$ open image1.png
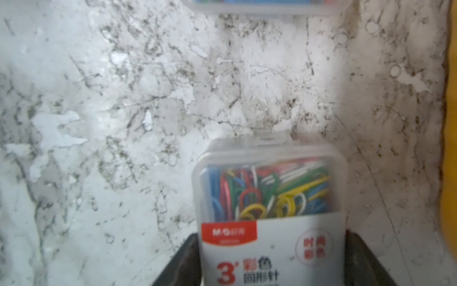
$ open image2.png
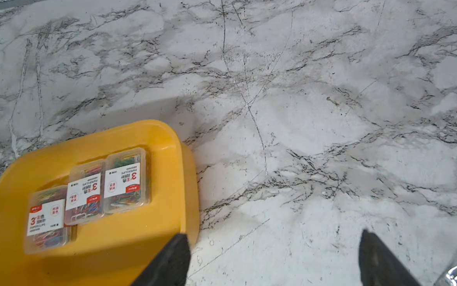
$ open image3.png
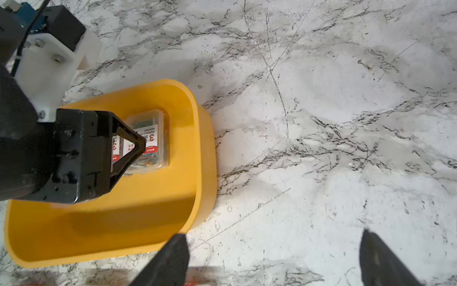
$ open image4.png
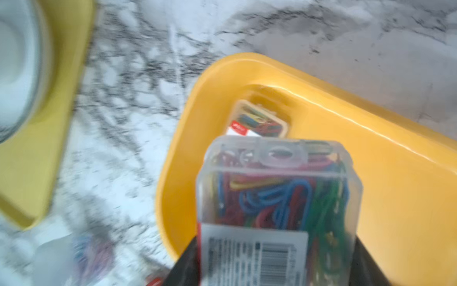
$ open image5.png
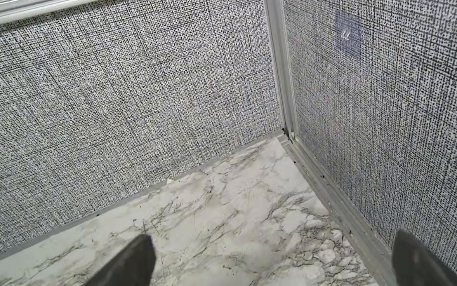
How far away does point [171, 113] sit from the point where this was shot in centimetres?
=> 71.6
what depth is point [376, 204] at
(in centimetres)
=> 50.7
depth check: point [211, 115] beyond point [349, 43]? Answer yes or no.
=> Yes
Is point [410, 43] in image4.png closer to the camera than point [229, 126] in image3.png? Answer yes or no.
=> Yes
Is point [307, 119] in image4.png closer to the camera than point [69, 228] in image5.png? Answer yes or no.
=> Yes
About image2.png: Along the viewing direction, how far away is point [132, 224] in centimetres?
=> 38.3
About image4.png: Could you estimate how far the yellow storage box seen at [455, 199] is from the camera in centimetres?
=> 17.9
